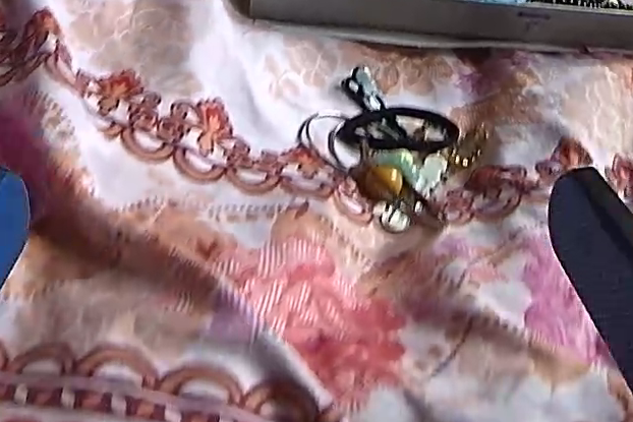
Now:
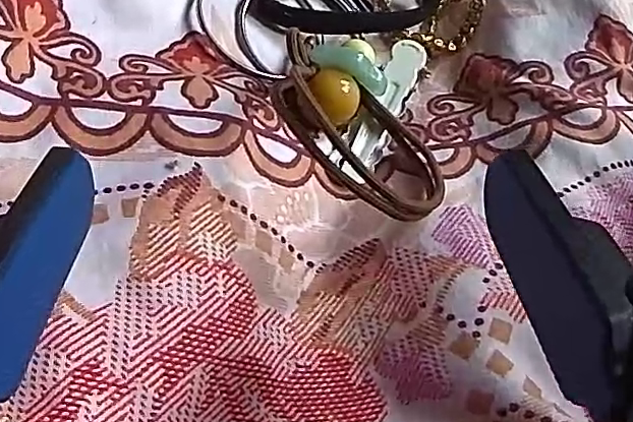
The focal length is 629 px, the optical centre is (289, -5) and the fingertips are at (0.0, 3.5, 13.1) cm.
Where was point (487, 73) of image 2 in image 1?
[485, 175]
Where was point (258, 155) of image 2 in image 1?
[341, 205]
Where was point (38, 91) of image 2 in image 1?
[216, 160]
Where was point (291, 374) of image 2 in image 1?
[354, 308]
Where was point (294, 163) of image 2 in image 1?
[361, 213]
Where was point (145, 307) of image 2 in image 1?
[278, 253]
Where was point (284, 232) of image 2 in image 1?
[354, 243]
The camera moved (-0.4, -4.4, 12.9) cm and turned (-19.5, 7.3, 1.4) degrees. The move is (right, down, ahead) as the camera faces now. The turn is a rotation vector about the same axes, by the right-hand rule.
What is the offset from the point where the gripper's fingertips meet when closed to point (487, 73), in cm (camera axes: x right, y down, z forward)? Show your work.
Match in image 1: (485, 175)
Lens distortion: too large to triangulate
Estimated depth ≈ 20.1 cm
Right of the camera ≈ 6.6 cm
Down from the camera ≈ 2.6 cm
Offset = (right, down, depth) - fingertips = (6.6, 2.6, 20.1) - (0.0, 3.5, 13.1) = (6.6, -0.9, 7.0) cm
Between the fingers? no
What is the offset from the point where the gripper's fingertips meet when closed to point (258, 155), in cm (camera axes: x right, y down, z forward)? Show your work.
Match in image 1: (341, 205)
Lens distortion: small
With the camera's turn undone = (341, 205) rotated by (19.5, -7.3, -1.4) degrees = (262, -17)
Disparity in y = -17 - 155 = -172 px
Pixels from centre = -17 - (-5) = -12 px
Depth = (focal length · move down - pixels from centre · move ahead) / disparity = (629 · (-4.4) - (-12) · 12.9) / (-172) = (-2767.6 - (-154.8)) / (-172) = -2612.8 / (-172) = 15.2 cm
Right of the camera = (x - centre x) · depth / focal length = (258 - 289) · 15.2 / 629 = -0.7 cm
Down from the camera = (y - centre y) · depth / focal length = (155 - (-5)) · 15.2 / 629 = 3.9 cm
Offset = (right, down, depth) - fingertips = (-0.7, 3.9, 15.2) - (0.0, 3.5, 13.1) = (-0.7, 0.4, 2.1) cm
Between the fingers? no
